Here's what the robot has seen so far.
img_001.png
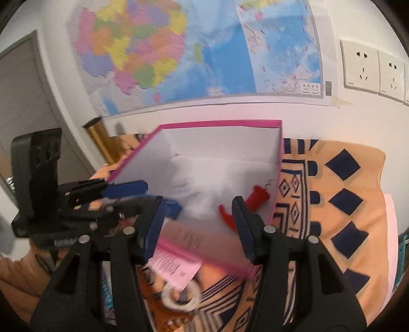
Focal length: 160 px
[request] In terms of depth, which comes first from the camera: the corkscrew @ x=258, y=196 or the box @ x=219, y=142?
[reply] Weighing the corkscrew @ x=258, y=196 against the box @ x=219, y=142 for camera distance, the nearer is the corkscrew.
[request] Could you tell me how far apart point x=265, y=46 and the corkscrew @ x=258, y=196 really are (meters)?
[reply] Going straight from point x=265, y=46 to the corkscrew @ x=258, y=196 covers 0.260 metres.
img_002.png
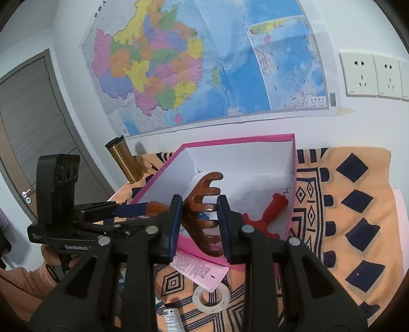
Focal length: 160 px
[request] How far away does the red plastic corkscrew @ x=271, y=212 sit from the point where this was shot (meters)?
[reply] From the lens, the red plastic corkscrew @ x=271, y=212 is about 0.261 metres away.
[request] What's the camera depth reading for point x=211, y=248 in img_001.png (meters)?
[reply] The distance from the camera to point x=211, y=248 in img_001.png is 0.197 metres.
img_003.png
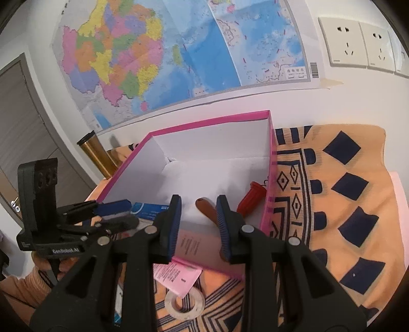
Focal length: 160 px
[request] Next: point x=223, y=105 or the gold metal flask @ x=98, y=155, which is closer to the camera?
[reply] Checking point x=223, y=105 against the gold metal flask @ x=98, y=155, the one with less depth is point x=223, y=105.
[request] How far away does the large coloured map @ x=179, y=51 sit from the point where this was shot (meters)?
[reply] The camera sees the large coloured map @ x=179, y=51 at a depth of 0.261 metres.
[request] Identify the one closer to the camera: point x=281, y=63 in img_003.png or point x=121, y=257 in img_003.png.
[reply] Weighing point x=281, y=63 in img_003.png against point x=121, y=257 in img_003.png for camera distance, the nearer is point x=121, y=257 in img_003.png.
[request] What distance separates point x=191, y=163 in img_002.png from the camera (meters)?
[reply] Measured from the camera, point x=191, y=163 in img_002.png is 0.462 metres away.
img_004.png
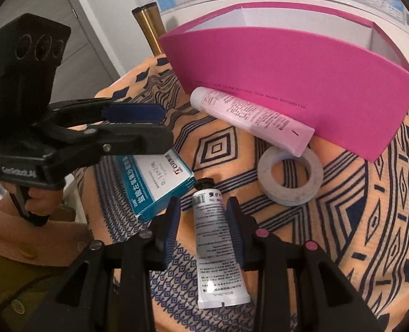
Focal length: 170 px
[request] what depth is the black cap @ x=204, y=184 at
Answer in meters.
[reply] As far as I can tell, the black cap @ x=204, y=184 is 0.140 metres from the camera.
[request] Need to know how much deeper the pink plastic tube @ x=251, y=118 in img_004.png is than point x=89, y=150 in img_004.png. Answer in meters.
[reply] Relative to point x=89, y=150 in img_004.png, the pink plastic tube @ x=251, y=118 in img_004.png is further back by 0.078 metres.
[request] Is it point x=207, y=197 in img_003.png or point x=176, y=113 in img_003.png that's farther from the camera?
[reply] Comparing how far point x=207, y=197 in img_003.png and point x=176, y=113 in img_003.png are from the camera, the farther is point x=176, y=113 in img_003.png.
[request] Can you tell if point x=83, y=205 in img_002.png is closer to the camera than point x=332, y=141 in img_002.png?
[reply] Yes.
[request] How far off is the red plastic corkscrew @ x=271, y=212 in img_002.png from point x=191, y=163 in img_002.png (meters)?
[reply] The estimated distance from the red plastic corkscrew @ x=271, y=212 in img_002.png to point x=191, y=163 in img_002.png is 0.275 metres.
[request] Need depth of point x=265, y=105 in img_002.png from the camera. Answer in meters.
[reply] The camera is separated from point x=265, y=105 in img_002.png by 0.308 metres.
